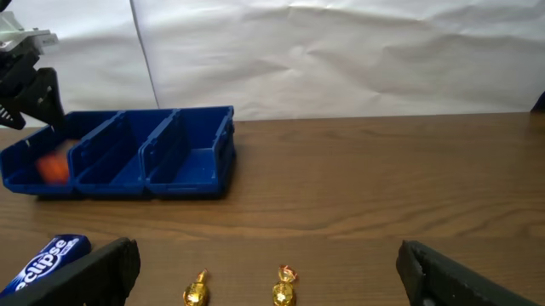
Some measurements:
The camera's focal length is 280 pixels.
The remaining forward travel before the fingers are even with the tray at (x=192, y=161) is 336 millimeters.
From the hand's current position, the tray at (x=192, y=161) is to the left.
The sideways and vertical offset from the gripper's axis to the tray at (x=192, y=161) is 141 millimeters left and 160 millimeters down.
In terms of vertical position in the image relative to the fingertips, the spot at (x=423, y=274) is further down.
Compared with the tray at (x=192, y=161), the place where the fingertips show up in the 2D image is lower.
